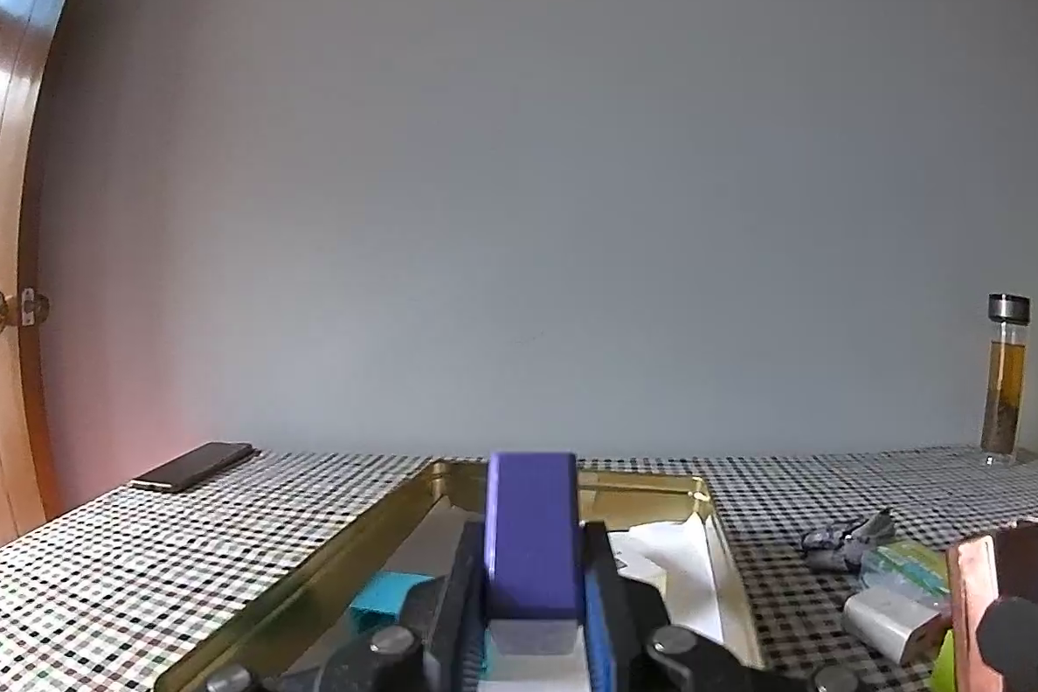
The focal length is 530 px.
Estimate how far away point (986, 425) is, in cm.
50.0
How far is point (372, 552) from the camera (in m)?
0.29
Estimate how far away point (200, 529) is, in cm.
35.7
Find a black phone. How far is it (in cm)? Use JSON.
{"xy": [209, 459], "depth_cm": 52.0}
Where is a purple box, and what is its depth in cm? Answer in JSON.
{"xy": [529, 517], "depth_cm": 10.6}
